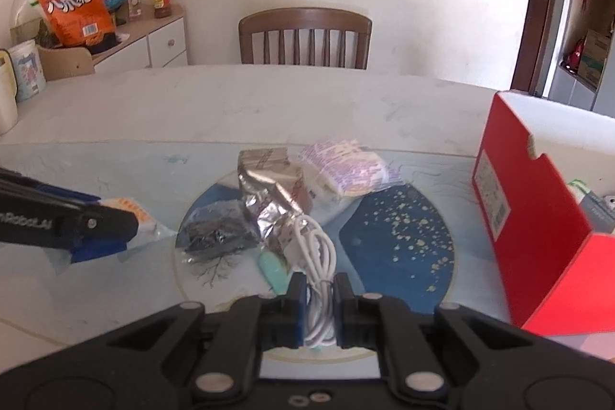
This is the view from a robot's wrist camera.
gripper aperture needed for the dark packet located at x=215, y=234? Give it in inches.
Around 2 in across.
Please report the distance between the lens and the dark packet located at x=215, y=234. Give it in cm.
Somewhere near 28 cm.
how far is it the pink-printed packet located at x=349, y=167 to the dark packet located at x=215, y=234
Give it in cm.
That's roughly 13 cm.
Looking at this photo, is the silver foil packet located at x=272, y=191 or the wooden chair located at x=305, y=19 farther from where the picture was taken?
That's the wooden chair.
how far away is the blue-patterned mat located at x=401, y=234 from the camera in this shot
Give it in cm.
About 31 cm.
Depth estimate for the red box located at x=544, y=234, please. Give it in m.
Close to 0.21 m.
